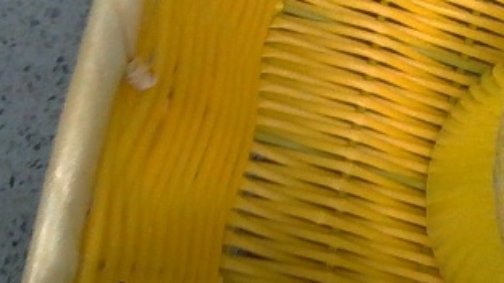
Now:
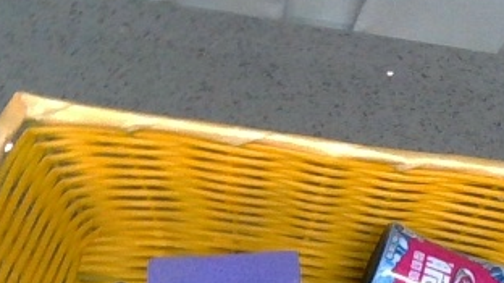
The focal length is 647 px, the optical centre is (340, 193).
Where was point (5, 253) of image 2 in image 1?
out of view
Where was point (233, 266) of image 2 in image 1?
out of view
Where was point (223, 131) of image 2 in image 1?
out of view
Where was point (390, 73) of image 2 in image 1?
out of view
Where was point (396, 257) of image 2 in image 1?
out of view
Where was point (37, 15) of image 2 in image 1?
out of view
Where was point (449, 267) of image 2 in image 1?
out of view
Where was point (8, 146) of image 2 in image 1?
out of view
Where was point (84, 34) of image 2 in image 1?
out of view
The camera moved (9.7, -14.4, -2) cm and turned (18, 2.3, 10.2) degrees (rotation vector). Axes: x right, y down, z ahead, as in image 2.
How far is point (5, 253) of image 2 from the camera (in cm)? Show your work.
Same point in image 1: out of view, so can't triangulate
Estimated depth ≈ 26.1 cm
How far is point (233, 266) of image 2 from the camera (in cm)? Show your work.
Same point in image 1: out of view, so can't triangulate
Estimated depth ≈ 24.9 cm
